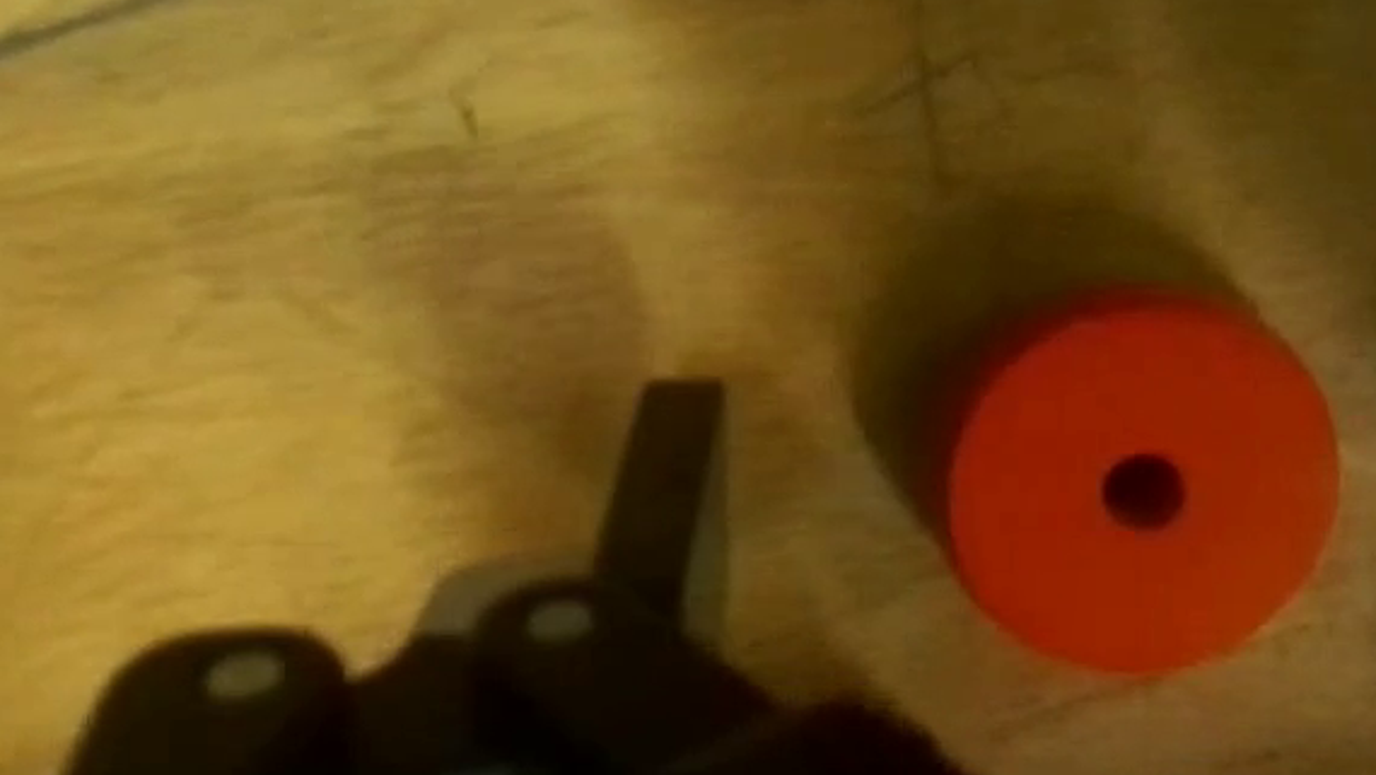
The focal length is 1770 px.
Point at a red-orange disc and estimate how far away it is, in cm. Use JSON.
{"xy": [1138, 500], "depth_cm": 16.2}
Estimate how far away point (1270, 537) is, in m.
0.160
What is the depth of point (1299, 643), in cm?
17.4
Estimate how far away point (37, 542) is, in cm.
16.6
